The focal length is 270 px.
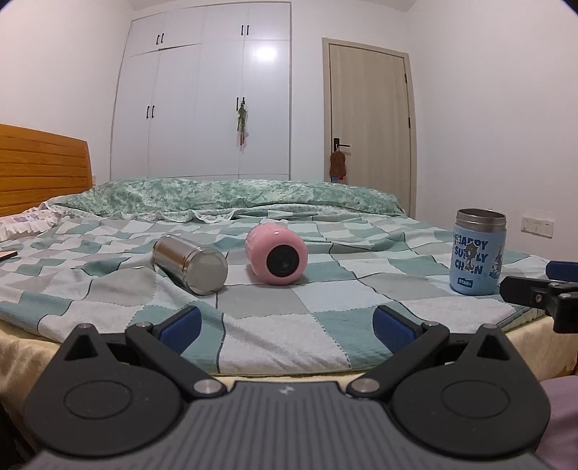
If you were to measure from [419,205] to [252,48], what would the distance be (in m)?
2.160

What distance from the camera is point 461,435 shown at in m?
0.037

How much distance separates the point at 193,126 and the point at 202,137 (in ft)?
0.452

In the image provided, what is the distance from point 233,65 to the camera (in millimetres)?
2029

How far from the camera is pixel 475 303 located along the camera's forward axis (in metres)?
0.243

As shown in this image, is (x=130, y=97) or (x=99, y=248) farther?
(x=130, y=97)

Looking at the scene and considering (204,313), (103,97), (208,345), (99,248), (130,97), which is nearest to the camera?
(208,345)

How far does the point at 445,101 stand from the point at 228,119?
1.871 metres

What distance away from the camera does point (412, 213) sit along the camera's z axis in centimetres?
240.9

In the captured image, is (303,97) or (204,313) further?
(303,97)

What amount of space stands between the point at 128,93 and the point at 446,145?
9.570 feet

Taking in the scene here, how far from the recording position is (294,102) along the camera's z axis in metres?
2.140

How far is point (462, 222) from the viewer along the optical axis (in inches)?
11.89

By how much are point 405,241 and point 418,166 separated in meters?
2.085

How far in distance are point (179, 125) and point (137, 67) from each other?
87.7 cm

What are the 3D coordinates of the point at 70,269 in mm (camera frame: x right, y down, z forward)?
(-349, 46, 324)

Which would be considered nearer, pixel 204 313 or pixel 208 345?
pixel 208 345

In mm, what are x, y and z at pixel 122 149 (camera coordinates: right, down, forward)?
(-1563, -863, 2083)

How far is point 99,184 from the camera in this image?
1949mm

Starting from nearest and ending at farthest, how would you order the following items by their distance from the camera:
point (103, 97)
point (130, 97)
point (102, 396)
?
point (102, 396)
point (103, 97)
point (130, 97)

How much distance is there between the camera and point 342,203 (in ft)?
3.693

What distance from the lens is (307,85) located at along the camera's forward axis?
211.7 cm

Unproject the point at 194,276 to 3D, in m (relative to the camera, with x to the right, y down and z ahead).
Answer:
(-0.118, 0.044, 0.322)
